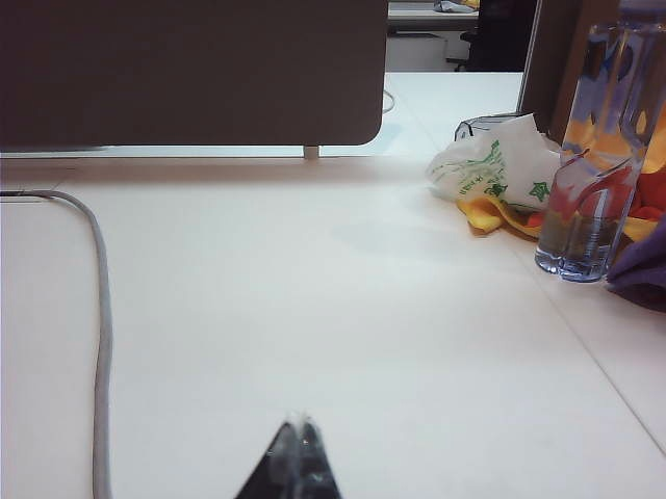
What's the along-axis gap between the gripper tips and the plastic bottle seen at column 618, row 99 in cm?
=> 27.0 centimeters
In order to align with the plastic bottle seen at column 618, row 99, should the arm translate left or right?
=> Right
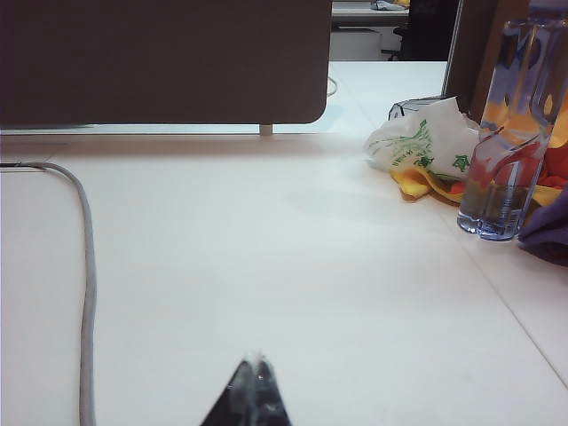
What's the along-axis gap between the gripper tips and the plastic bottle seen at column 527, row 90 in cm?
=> 26.9 centimeters
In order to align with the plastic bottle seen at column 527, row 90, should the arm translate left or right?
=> Right
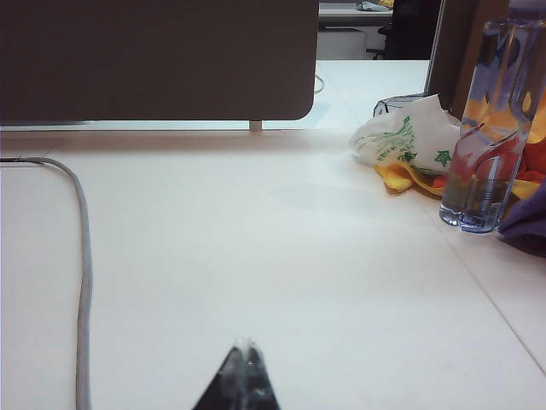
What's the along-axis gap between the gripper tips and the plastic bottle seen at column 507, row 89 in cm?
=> 26.9 centimeters
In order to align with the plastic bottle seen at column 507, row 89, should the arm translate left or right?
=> Right
